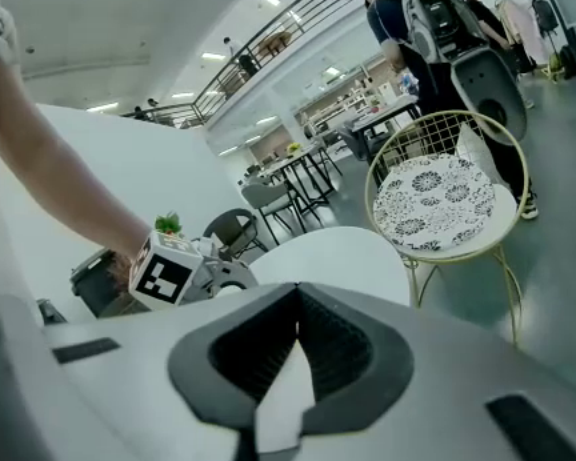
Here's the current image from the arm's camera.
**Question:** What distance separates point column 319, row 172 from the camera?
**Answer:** 290.4 cm

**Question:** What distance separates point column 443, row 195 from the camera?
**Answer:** 56.6 cm

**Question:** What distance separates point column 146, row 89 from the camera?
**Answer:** 431.2 cm

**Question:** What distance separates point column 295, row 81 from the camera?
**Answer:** 391.1 cm

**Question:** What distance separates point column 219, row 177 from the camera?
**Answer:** 370.2 cm

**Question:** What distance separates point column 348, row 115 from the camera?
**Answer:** 385.5 cm

